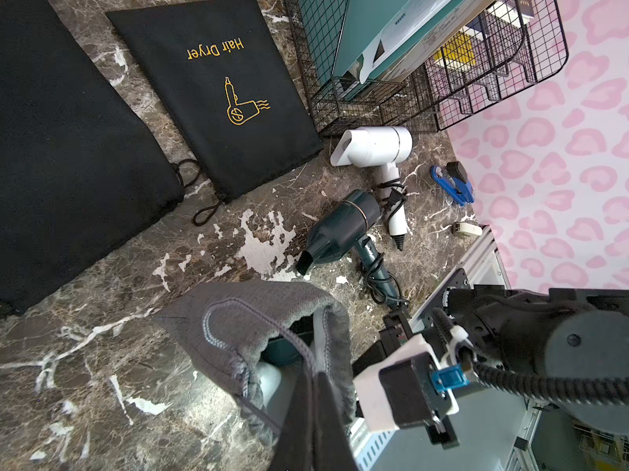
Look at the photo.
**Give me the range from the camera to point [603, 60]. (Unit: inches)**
20.8 inches

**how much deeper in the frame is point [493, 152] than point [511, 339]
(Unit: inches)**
21.2 inches

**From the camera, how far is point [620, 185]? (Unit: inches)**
22.8 inches

